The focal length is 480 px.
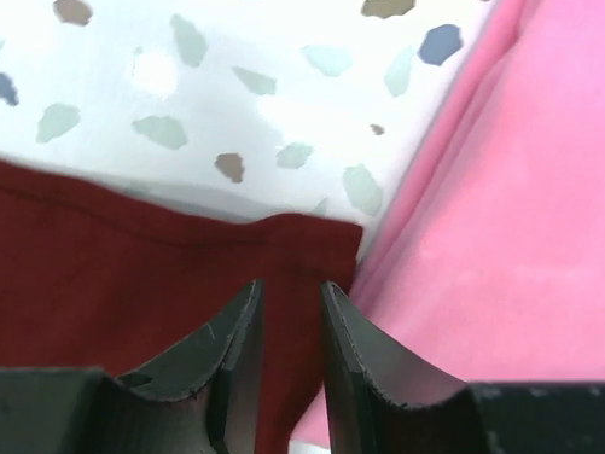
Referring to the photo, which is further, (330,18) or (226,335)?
(330,18)

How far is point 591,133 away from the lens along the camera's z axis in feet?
0.500

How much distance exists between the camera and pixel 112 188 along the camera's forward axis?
15.6 cm

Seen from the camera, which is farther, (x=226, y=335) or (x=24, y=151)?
(x=24, y=151)

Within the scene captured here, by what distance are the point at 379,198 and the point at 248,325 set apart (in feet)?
0.266

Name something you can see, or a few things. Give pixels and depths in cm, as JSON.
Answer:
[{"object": "folded pink t-shirt", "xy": [552, 179], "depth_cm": 15.6}]

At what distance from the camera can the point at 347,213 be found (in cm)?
17.2

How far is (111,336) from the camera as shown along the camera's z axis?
0.166 metres

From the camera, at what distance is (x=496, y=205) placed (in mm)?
156

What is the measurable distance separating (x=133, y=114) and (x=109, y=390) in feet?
0.420

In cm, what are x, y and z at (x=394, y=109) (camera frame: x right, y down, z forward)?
(3.1, -4.0, 16.4)

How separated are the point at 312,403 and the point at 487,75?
0.433 ft

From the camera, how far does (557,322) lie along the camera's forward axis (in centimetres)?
17.6

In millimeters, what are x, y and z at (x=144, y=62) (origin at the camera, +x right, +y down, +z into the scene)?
(-49, -51, 147)

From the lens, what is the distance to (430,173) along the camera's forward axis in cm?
16.6

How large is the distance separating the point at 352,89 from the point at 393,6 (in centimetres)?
2.9

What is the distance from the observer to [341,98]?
16.0cm

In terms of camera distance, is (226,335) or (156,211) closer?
(226,335)
